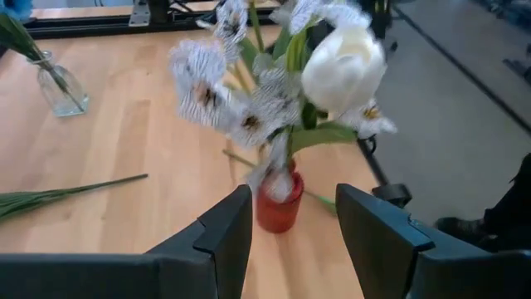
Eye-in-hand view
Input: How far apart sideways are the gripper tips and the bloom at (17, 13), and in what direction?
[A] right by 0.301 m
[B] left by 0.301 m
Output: [B] left by 0.301 m
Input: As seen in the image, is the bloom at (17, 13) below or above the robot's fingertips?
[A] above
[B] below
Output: [A] above
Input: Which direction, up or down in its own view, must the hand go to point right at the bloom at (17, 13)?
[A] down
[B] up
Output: [B] up
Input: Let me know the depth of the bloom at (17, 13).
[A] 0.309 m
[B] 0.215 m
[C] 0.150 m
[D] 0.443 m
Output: [A] 0.309 m
